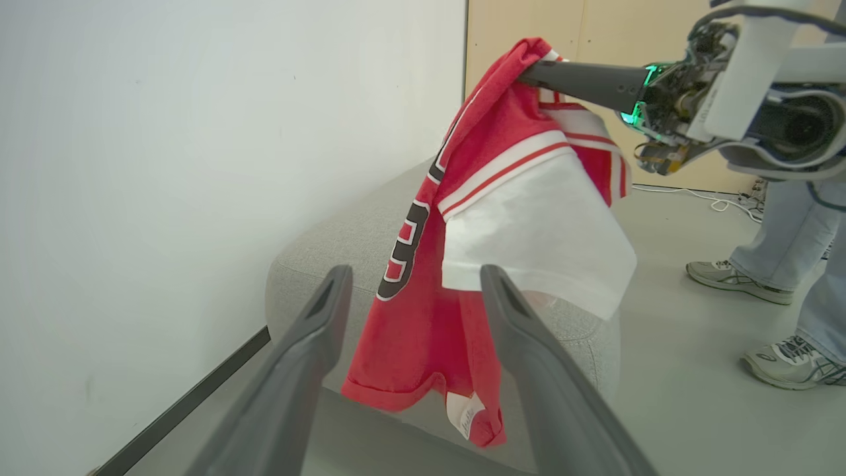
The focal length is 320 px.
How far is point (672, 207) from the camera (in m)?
1.43
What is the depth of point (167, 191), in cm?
51.9
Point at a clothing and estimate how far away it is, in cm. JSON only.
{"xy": [509, 210], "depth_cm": 18.1}
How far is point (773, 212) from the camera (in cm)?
73.4
